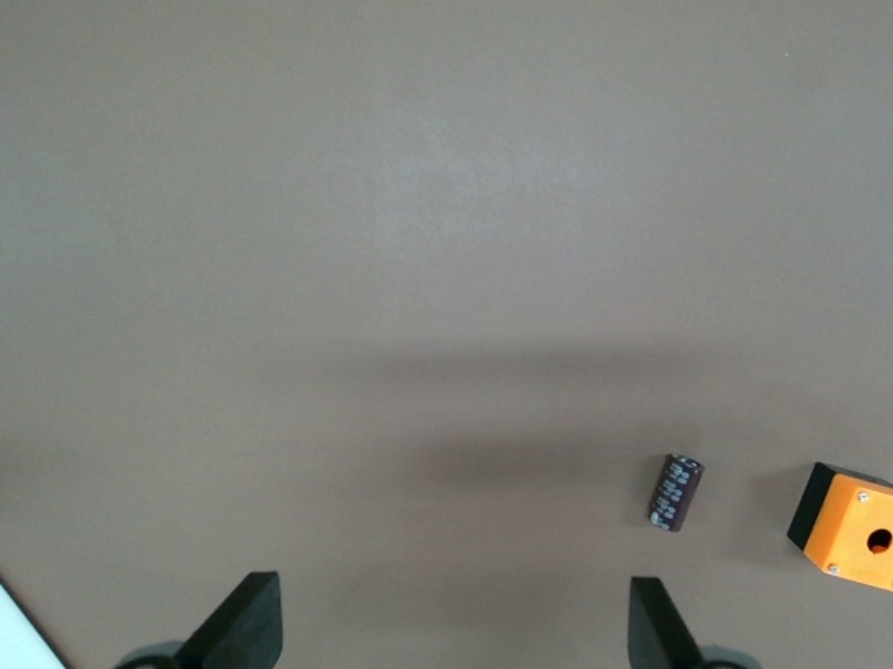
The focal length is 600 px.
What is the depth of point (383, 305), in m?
0.501
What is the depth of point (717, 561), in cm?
54.6
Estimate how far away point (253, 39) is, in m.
0.462
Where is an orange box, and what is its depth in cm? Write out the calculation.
Position in the image: (862, 530)
Edge pixels: (841, 577), (880, 480)
Apparent span = √((880 − 841)² + (577 − 480)²) = 105 px
Actual span ≈ 8.4 cm
Distance = focal length × actual span / apparent span = 600 × 8.4 / 105 = 48.0 cm
